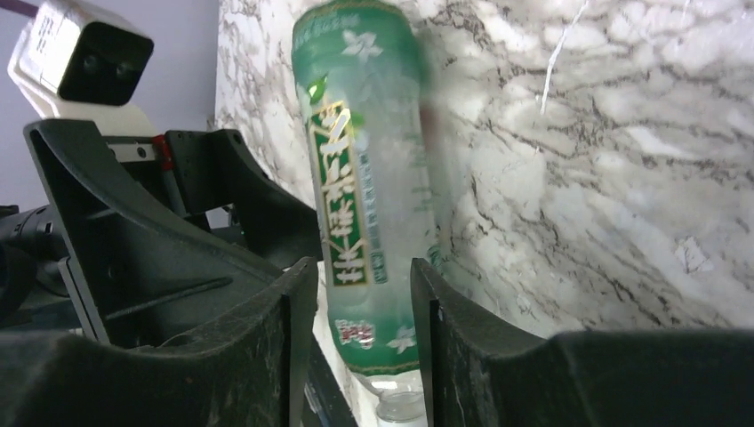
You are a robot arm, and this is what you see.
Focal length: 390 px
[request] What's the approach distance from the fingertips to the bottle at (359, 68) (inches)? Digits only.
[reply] 3.0
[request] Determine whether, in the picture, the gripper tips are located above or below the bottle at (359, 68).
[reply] Below.
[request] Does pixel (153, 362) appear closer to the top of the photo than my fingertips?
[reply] No.
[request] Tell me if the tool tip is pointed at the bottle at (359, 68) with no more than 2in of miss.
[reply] Yes.
